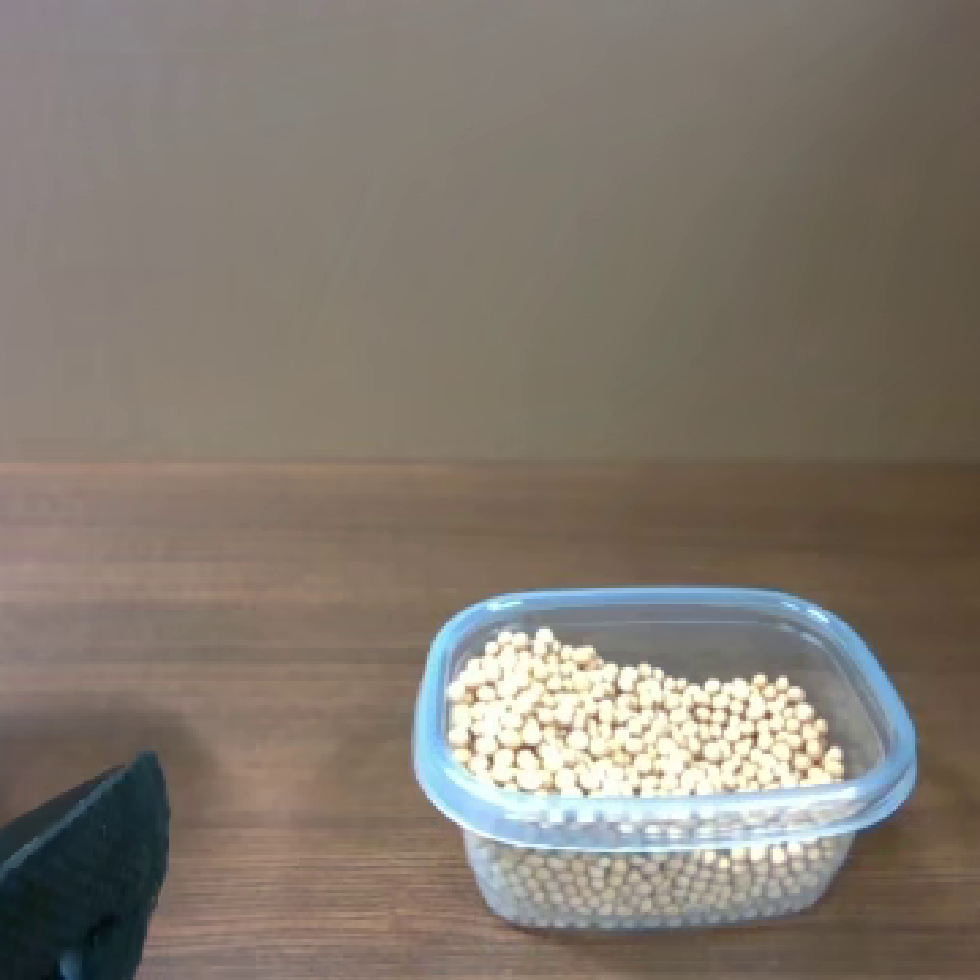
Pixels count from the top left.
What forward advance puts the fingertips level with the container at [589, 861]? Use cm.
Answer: 12.1 centimetres or so.
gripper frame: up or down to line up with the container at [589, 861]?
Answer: It's down.
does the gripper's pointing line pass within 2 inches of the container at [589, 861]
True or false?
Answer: False
